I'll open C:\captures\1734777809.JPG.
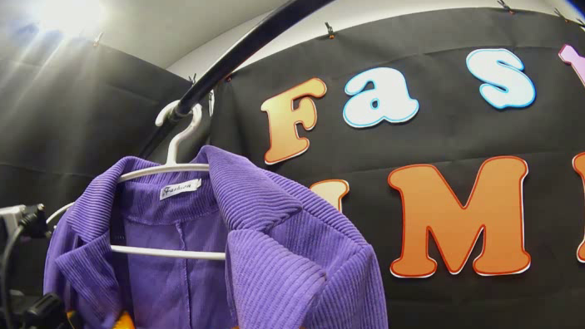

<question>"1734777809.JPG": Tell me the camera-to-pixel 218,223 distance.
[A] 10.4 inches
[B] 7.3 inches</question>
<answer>A</answer>
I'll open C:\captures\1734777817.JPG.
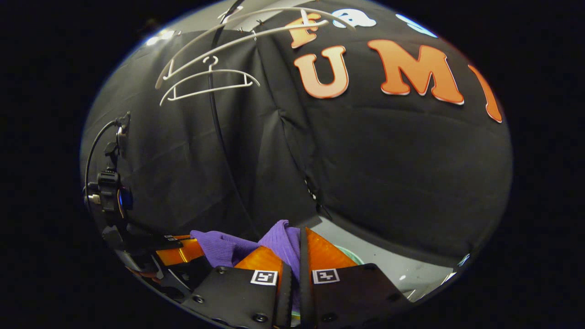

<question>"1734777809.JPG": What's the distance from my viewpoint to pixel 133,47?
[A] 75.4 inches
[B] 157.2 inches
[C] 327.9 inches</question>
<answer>A</answer>
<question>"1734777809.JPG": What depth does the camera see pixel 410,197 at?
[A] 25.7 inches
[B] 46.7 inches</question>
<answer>A</answer>
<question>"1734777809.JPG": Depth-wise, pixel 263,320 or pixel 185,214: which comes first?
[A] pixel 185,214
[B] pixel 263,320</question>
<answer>B</answer>
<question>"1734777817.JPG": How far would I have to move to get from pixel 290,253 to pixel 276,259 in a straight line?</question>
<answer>0.4 inches</answer>
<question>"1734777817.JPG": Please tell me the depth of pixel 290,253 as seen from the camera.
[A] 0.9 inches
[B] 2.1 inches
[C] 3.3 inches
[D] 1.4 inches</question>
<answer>C</answer>
